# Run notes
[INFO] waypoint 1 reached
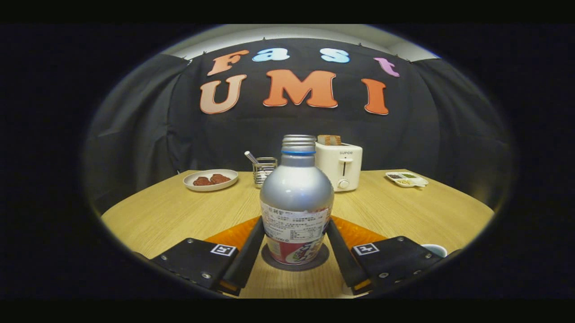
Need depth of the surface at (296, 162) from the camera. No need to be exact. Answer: 11cm
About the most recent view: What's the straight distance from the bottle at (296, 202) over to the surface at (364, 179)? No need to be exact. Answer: 52cm
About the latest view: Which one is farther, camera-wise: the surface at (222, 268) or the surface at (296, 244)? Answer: the surface at (296, 244)
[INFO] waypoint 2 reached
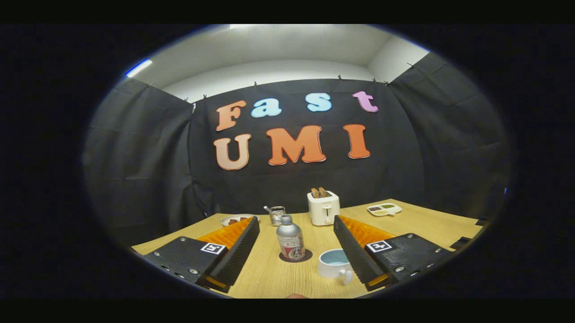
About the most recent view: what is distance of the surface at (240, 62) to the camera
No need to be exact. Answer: 122cm
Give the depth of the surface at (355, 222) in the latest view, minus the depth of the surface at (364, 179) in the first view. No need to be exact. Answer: -41cm
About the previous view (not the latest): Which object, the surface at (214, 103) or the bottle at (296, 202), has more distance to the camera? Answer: the surface at (214, 103)
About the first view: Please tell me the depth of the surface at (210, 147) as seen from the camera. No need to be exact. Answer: 79cm
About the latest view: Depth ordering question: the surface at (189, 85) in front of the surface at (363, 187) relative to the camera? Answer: no
